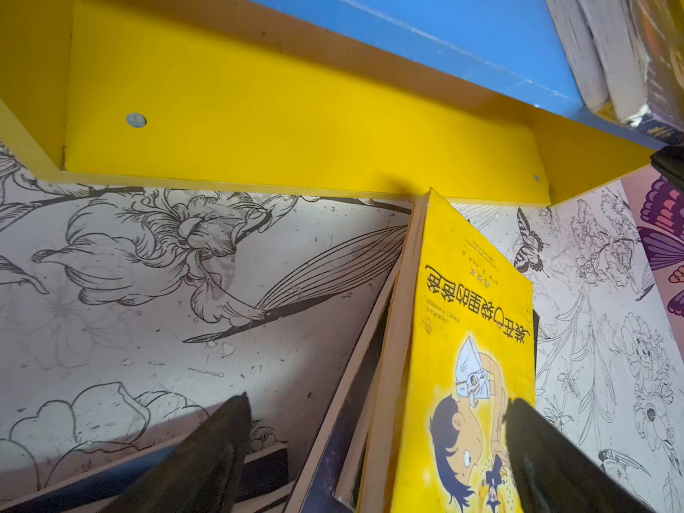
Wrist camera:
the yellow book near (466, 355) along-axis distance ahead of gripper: 78 millimetres.
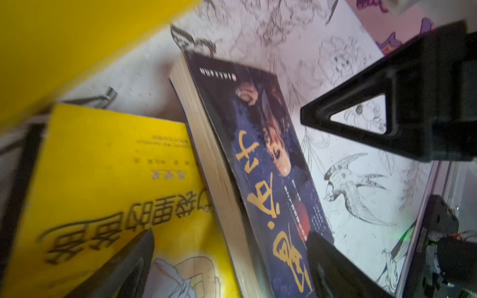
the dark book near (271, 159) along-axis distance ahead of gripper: 77 millimetres.
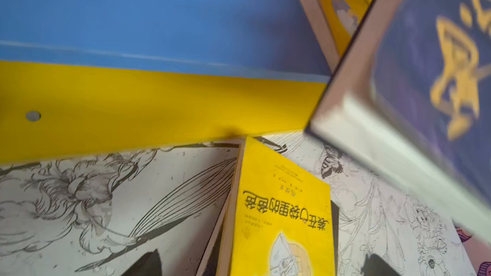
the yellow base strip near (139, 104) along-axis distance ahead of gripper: 188 millimetres.
